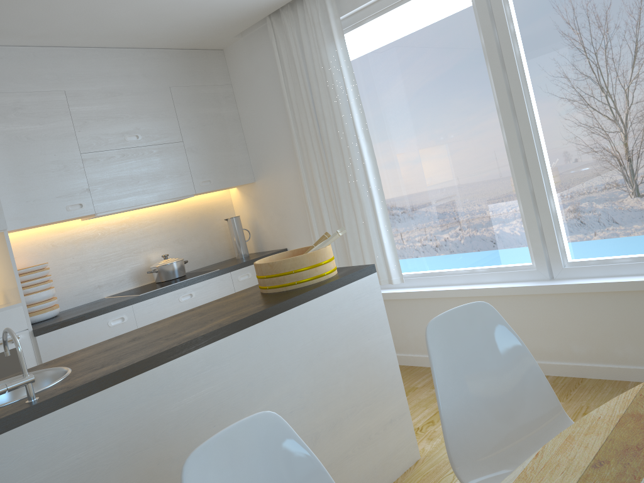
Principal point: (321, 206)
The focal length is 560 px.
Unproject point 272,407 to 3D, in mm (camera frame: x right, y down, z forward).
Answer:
(-188, 756, 2094)

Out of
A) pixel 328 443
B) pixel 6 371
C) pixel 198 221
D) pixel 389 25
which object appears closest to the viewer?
pixel 328 443

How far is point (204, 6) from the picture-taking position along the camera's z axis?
3.66 m

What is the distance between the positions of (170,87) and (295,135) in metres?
1.05

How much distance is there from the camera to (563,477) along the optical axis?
3.35 ft

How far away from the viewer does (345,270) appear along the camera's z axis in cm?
264

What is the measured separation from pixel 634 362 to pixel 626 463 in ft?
7.13

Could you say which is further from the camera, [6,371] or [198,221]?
[198,221]

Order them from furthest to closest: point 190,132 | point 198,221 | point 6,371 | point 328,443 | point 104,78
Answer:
point 198,221 > point 190,132 > point 104,78 > point 6,371 > point 328,443

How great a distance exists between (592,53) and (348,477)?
2345mm

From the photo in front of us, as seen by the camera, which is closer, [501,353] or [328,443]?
[501,353]

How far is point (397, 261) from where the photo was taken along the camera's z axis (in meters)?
3.78

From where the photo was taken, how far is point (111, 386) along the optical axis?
1.70 m

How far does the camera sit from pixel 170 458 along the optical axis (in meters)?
1.79

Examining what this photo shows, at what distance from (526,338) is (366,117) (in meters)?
1.77

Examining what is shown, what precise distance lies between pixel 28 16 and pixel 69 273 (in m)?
1.75

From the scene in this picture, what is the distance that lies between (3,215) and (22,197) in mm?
292

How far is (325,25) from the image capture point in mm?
3830

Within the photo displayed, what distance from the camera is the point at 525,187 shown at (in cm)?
318

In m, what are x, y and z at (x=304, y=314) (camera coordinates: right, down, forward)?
(-0.07, 0.44, 2.27)

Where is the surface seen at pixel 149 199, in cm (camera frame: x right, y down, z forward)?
(-125, -5, 404)

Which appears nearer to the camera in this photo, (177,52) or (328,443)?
(328,443)

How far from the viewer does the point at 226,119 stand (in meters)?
4.63
